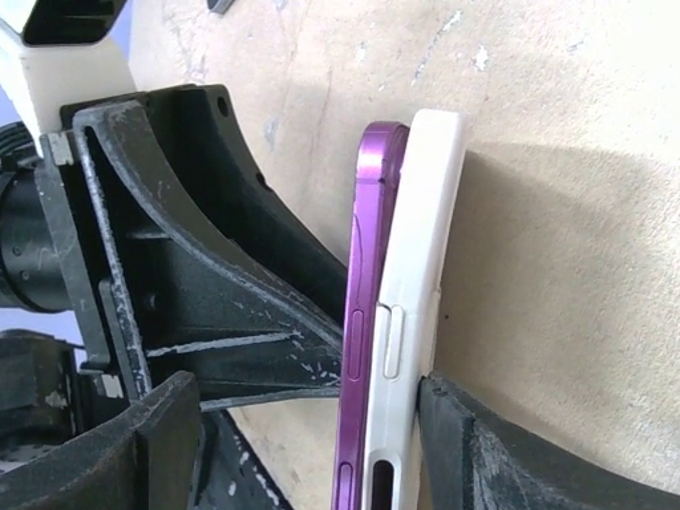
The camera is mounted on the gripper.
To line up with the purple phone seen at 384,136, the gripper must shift right.
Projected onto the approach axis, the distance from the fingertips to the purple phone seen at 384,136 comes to 1.9 inches.
